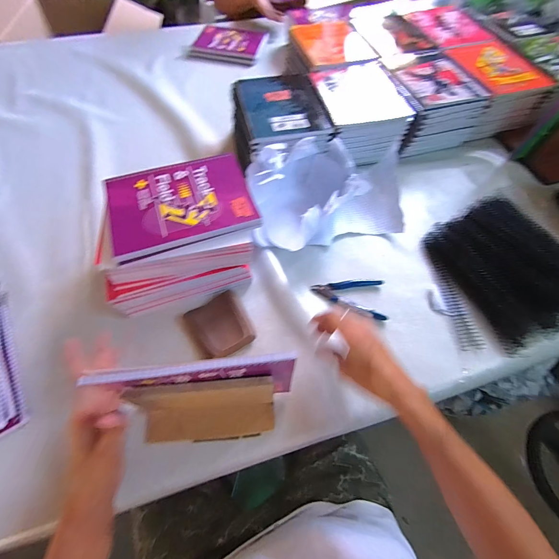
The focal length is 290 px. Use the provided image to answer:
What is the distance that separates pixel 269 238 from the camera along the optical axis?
0.52 meters

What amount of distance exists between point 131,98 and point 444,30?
33.79 inches

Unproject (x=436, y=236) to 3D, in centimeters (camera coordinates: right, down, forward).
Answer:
(28.9, -7.9, 52.7)

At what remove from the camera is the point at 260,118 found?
54.7cm

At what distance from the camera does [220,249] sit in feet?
1.33

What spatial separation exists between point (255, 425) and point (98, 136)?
73.6cm

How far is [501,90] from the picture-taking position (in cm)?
60.7

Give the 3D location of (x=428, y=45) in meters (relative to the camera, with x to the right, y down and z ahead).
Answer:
(0.374, -0.588, 0.717)

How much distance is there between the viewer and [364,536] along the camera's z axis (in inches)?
15.37

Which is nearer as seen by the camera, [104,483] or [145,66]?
[104,483]

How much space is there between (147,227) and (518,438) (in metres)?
1.51

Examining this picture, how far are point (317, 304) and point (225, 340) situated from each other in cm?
15.8

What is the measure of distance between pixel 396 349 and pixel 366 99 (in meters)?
0.50

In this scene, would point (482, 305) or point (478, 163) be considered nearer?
point (482, 305)

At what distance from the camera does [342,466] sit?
1.629ft

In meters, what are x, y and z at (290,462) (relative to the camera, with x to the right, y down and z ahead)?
(0.021, 0.353, 0.550)

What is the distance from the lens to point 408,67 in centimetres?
66.2

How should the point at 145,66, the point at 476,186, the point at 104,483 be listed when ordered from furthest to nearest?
the point at 145,66, the point at 476,186, the point at 104,483

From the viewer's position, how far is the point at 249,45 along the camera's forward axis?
89.4cm

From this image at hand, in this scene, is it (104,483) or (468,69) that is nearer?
(104,483)

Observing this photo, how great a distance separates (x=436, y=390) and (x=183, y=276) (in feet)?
1.37

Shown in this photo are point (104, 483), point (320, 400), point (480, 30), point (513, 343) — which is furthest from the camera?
point (480, 30)

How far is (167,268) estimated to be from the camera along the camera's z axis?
1.363ft
